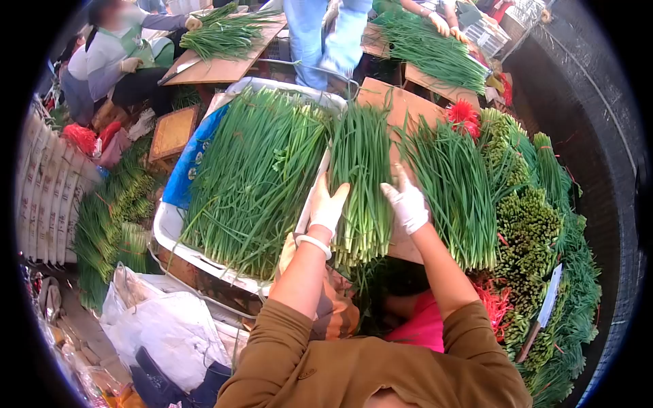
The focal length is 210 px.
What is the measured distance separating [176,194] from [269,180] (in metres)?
0.31

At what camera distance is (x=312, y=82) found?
2.890 ft

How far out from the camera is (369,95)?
0.61m

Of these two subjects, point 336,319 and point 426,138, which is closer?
point 336,319

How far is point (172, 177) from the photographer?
493 mm

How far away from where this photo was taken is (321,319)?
37.4cm

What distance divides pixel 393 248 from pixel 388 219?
0.09 metres

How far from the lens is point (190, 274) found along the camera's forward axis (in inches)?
28.22

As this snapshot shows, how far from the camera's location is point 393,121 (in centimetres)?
58.6

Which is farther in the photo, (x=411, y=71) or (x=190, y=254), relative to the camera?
(x=411, y=71)

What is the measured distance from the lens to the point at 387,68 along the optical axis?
3.684 ft

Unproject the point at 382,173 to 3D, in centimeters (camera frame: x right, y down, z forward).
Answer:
(11.9, -7.6, 50.1)

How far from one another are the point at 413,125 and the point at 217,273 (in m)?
0.71

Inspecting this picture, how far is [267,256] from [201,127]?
472 millimetres

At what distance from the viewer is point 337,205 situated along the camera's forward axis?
0.42 meters

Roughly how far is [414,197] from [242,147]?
1.761 ft

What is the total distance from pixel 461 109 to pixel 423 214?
18.93 inches

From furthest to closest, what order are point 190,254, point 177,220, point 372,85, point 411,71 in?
point 411,71
point 372,85
point 177,220
point 190,254

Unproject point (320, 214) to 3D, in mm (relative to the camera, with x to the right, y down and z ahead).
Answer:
(-27, 19, 407)

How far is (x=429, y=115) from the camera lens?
634 millimetres

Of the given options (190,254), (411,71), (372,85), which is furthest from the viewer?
(411,71)

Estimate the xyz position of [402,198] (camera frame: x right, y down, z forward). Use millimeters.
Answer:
(136, -13, 404)

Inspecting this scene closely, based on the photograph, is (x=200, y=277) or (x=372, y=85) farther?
(x=200, y=277)
